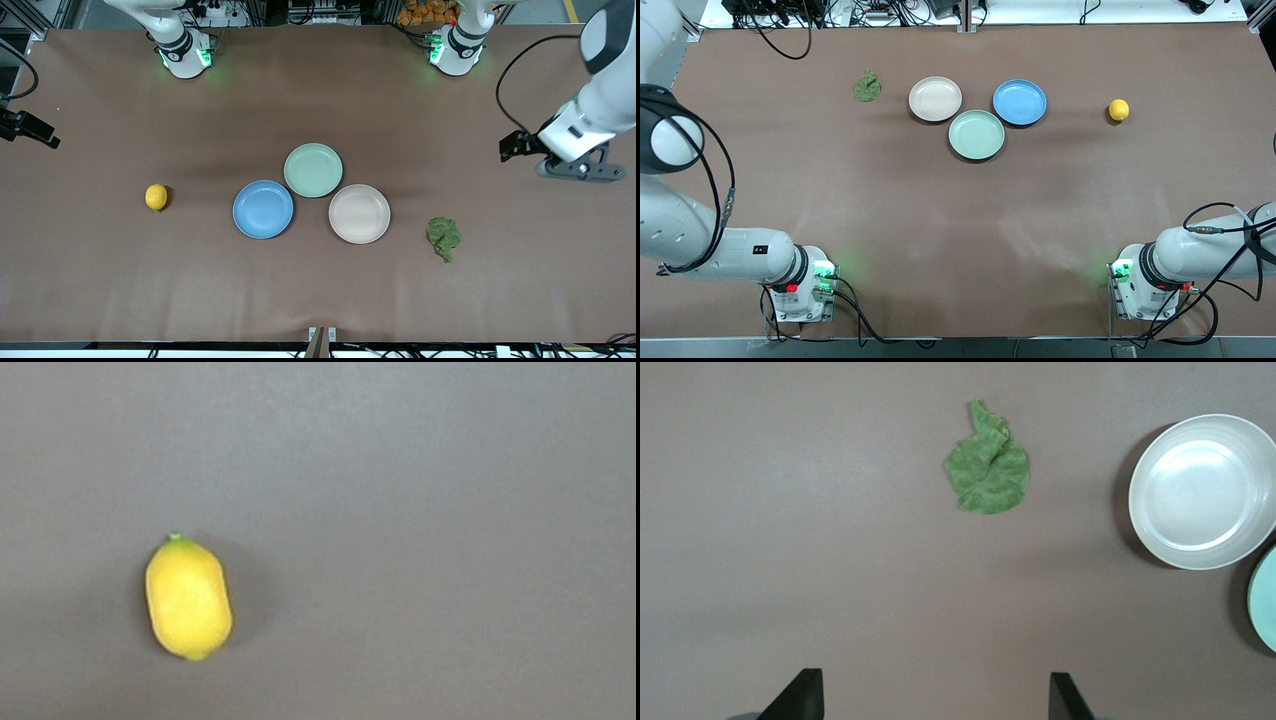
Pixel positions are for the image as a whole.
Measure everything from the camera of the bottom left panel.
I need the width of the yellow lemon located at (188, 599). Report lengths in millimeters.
approximately 59 mm
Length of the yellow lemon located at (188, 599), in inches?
approximately 3.5 in
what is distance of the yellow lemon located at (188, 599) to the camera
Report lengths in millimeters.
approximately 556 mm
